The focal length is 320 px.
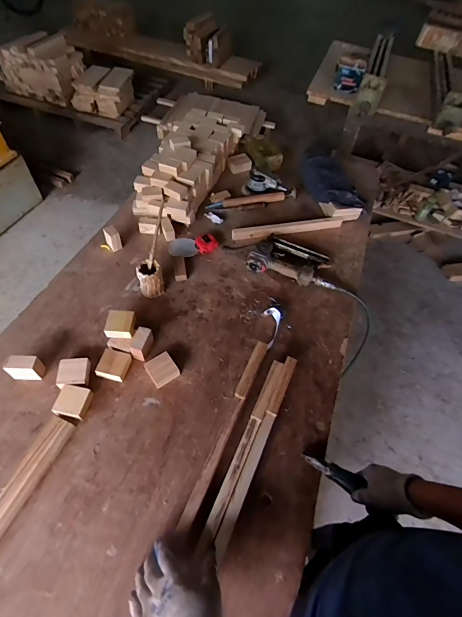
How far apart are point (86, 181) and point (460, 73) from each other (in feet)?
6.95

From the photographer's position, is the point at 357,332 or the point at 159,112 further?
the point at 159,112

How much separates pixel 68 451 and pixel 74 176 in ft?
6.61

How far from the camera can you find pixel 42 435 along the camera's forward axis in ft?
2.15

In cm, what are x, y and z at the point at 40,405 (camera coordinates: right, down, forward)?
(-41.9, 21.3, 70.5)

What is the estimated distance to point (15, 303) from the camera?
1632mm

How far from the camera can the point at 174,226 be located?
1.02 m

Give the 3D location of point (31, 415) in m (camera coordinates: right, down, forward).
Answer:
(-0.431, 0.231, 0.692)

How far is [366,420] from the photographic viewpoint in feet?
4.66

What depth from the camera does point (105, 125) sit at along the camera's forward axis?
7.668 ft

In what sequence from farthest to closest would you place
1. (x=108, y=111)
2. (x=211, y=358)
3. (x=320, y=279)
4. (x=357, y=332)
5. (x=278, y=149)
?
1. (x=108, y=111)
2. (x=357, y=332)
3. (x=278, y=149)
4. (x=320, y=279)
5. (x=211, y=358)

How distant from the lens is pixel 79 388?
27.74 inches

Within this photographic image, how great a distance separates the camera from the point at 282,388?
717 mm

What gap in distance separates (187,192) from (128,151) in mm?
1717

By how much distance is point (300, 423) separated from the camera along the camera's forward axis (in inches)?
28.24

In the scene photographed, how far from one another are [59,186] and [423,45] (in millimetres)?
2204

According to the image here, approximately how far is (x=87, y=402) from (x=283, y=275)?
0.61m

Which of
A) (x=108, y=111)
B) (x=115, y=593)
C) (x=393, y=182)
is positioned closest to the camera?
(x=115, y=593)

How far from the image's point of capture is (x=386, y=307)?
5.417 ft

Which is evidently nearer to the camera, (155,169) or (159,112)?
(155,169)

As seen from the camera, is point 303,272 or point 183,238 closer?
point 303,272

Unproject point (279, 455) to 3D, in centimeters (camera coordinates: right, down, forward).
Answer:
(10.3, 31.2, 68.1)

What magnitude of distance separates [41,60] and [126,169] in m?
0.90
